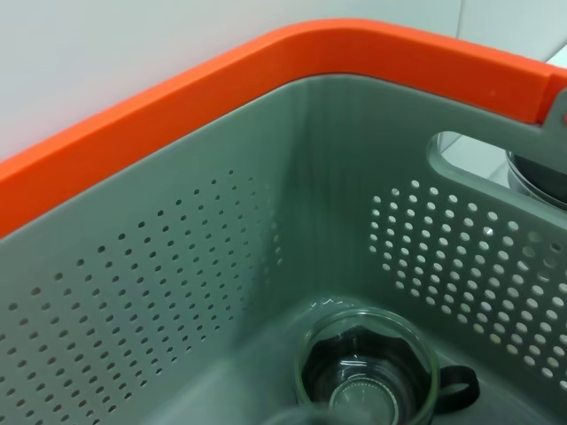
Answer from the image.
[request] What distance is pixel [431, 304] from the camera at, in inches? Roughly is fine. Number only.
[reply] 12
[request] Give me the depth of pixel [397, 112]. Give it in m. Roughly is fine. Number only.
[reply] 0.25
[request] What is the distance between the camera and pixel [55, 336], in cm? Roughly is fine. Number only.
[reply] 23
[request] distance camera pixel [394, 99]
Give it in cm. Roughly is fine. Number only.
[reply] 25
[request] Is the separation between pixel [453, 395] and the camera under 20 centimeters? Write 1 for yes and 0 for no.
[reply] 0
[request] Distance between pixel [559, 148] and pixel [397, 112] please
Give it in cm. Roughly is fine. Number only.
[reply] 7
